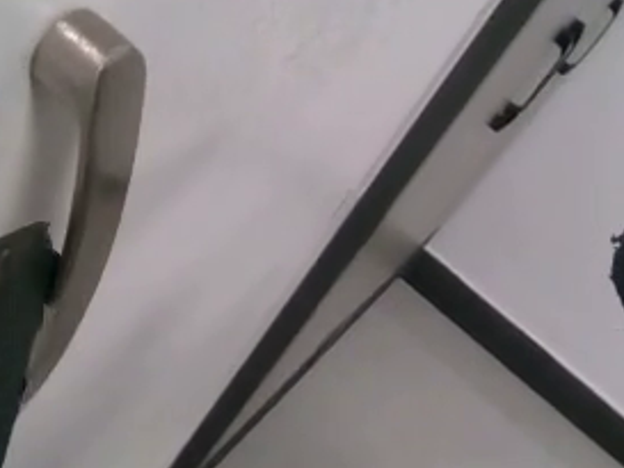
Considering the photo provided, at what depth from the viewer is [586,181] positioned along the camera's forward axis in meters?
1.061

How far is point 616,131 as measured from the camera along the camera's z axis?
1024mm

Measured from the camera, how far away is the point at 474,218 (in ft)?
3.724

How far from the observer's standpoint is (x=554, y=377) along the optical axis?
3.751 ft

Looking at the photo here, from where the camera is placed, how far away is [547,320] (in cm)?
115.1

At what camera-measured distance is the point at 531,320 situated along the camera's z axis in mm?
1161

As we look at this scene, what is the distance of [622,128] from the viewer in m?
1.021

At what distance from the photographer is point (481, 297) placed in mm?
1169

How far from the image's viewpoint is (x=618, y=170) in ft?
3.405
